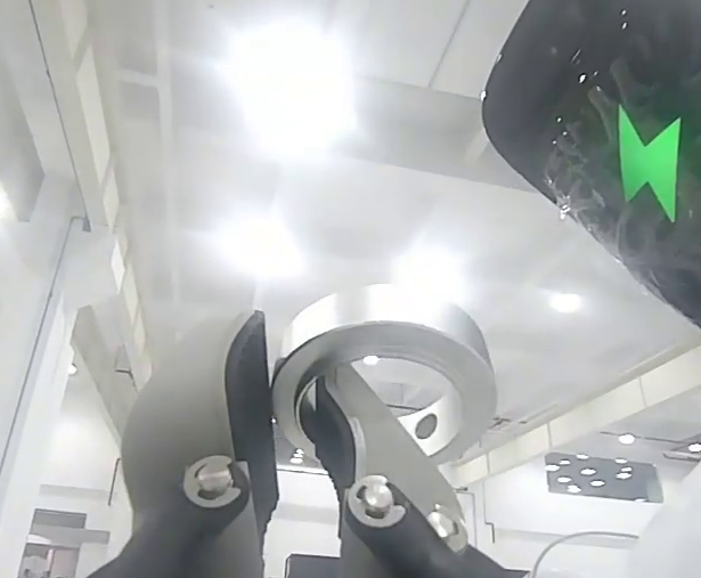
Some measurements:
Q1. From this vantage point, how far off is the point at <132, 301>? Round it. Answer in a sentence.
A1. In camera coordinates, the point at <132, 301> has a depth of 6.5 m.

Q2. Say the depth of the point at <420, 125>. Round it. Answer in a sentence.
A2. From the lens, the point at <420, 125> is about 5.2 m away.

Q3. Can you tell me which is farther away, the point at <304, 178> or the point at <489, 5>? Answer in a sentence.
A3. Comparing how far the point at <304, 178> and the point at <489, 5> are from the camera, the farther is the point at <304, 178>.

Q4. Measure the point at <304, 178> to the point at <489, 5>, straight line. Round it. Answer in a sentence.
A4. Between the point at <304, 178> and the point at <489, 5>, the distance is 2.2 m.

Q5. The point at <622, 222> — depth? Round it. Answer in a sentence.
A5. The point at <622, 222> appears at a camera distance of 0.3 m.

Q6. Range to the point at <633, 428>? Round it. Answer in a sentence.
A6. Seen from the camera, the point at <633, 428> lies at a depth of 8.0 m.

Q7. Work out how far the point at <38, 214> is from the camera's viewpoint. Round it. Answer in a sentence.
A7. The picture puts the point at <38, 214> at a depth of 5.4 m.

